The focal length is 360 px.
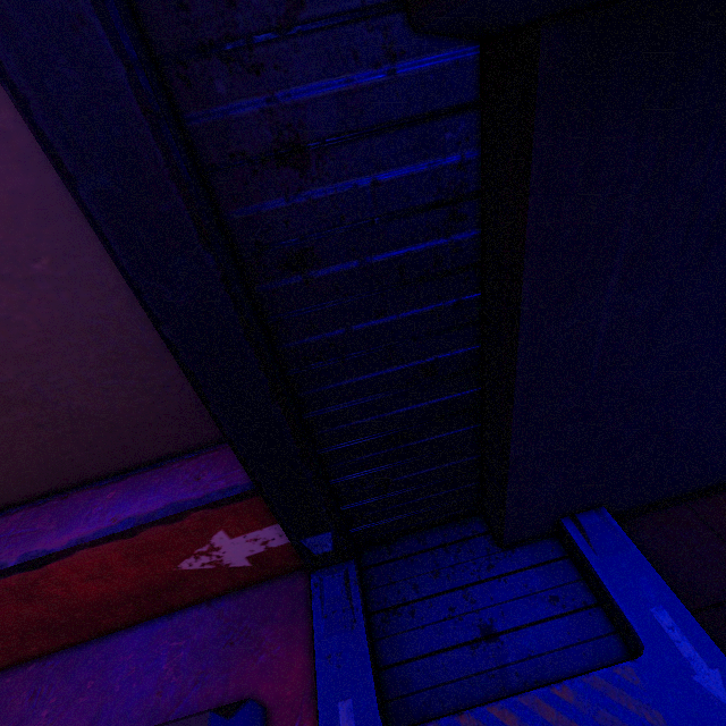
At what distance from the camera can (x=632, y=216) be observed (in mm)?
1551

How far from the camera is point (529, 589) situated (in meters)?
2.85

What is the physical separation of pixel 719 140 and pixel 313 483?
2.60 m

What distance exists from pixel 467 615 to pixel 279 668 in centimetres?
152

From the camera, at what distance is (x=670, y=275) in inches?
69.6

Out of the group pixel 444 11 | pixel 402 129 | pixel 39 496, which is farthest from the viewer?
pixel 39 496

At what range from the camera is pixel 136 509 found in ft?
8.82

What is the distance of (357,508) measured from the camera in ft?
9.84

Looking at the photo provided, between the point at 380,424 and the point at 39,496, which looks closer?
the point at 380,424

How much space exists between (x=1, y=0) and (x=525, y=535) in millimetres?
3983

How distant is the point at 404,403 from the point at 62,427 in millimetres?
2487

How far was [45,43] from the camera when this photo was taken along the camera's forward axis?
3.48 feet

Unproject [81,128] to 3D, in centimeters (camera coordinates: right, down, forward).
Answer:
(-92, -76, 118)

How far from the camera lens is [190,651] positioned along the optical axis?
3025mm

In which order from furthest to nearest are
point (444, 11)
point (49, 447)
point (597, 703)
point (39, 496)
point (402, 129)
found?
point (39, 496)
point (49, 447)
point (597, 703)
point (402, 129)
point (444, 11)

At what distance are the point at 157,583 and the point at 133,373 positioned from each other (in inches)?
71.2

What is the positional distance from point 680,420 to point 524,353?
153cm

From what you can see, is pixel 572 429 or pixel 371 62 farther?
pixel 572 429

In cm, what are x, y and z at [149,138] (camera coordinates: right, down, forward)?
(-72, -76, 123)

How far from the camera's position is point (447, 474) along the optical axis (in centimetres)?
296

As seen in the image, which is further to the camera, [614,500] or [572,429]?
[614,500]

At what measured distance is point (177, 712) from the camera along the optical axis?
8.93ft

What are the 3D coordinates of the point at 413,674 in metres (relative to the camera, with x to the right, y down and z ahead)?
(0.36, 2.21, 2.58)
